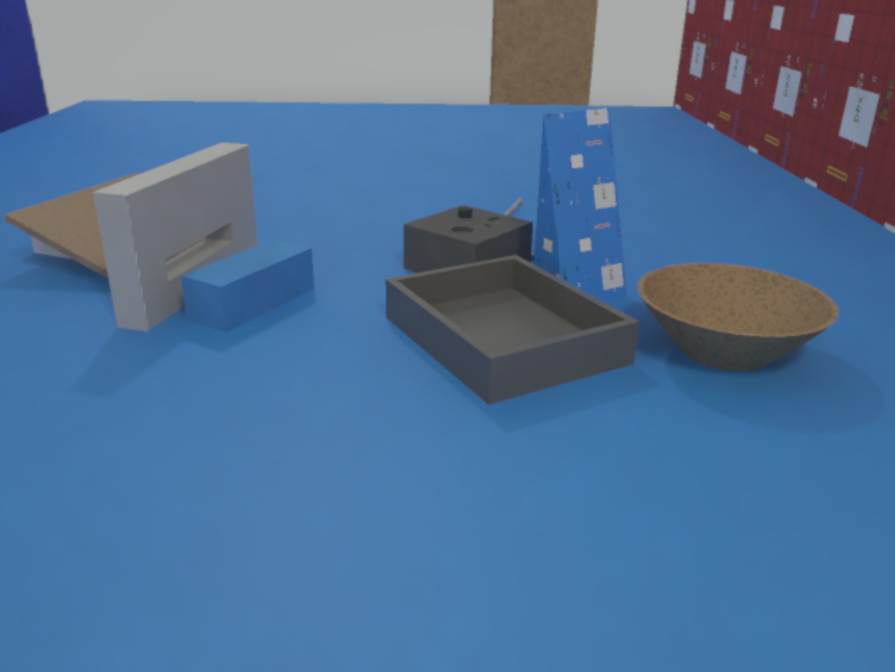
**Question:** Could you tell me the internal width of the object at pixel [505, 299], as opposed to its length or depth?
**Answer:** 97 millimetres

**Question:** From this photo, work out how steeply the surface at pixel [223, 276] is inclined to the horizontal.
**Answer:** 1 degree

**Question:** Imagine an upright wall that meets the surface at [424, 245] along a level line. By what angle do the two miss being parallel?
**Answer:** 0 degrees

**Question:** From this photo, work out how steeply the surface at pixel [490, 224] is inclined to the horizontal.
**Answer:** 1 degree

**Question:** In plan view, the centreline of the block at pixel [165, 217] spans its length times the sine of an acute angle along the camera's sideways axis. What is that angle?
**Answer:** 14 degrees

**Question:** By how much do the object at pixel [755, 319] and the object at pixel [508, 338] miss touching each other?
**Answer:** 11 millimetres

